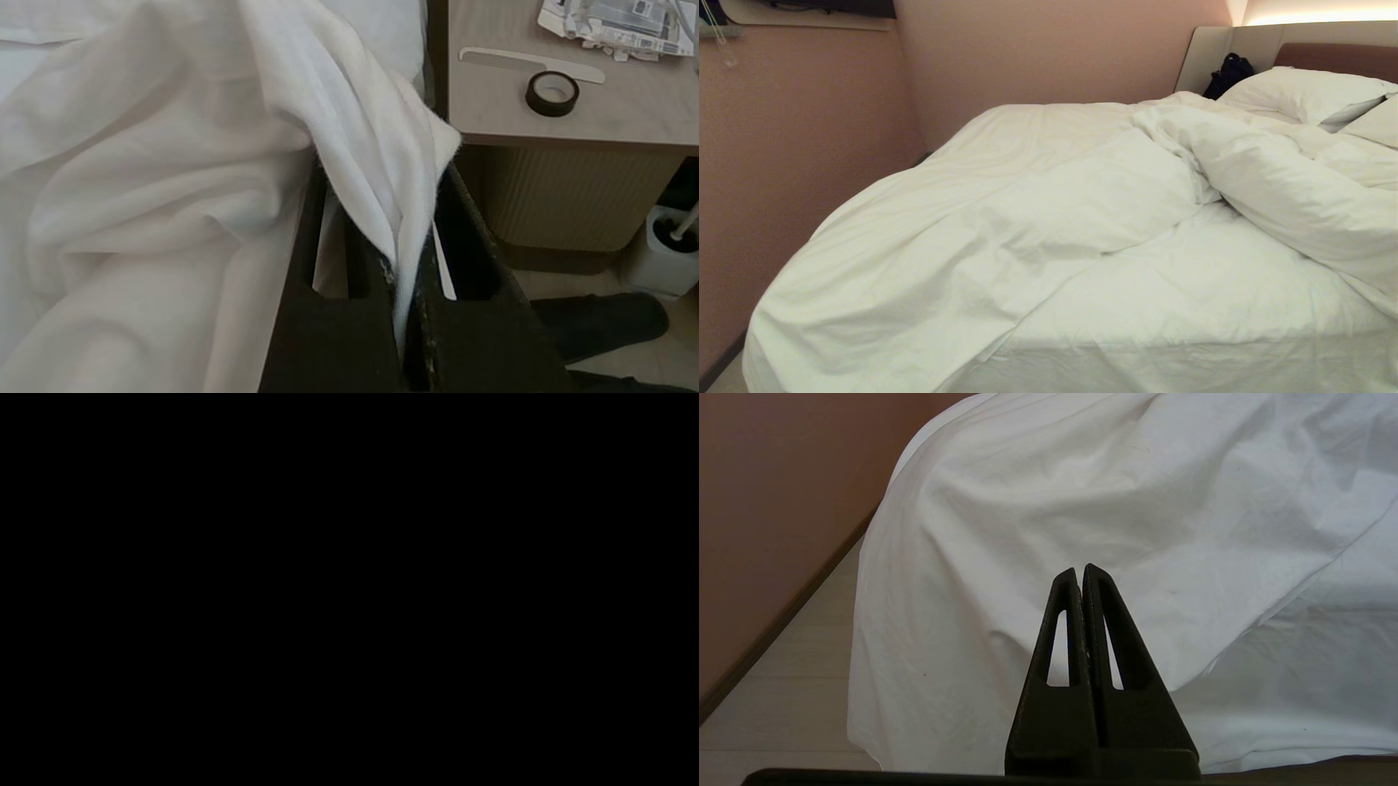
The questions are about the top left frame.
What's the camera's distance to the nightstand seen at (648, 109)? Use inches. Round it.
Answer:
25
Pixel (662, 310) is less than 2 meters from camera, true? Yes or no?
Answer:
yes
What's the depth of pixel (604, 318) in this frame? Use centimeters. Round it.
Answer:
99
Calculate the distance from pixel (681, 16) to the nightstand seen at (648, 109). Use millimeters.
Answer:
165
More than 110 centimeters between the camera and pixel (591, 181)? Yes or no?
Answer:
no
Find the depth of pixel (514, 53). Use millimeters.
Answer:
684
